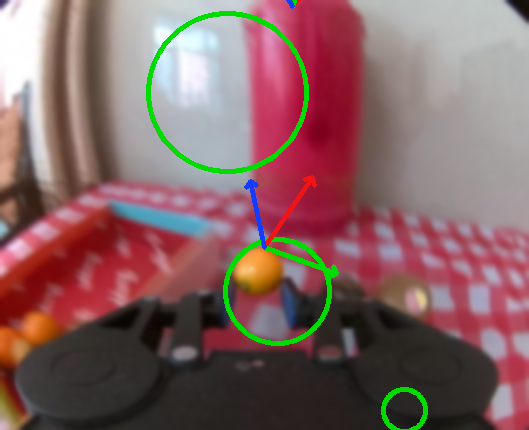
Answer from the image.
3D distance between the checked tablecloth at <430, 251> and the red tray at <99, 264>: 41 cm.
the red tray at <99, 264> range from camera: 25 cm.
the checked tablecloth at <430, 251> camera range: 26 cm.
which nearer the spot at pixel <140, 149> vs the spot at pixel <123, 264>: The spot at pixel <123, 264>.
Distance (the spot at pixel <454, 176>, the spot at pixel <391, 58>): 23 cm.
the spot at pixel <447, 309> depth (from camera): 18 cm.
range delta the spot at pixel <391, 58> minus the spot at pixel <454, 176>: -4 cm.
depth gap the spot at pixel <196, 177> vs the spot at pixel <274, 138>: 24 cm.
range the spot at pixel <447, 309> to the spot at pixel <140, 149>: 63 cm.
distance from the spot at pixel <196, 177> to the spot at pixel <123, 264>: 28 cm.
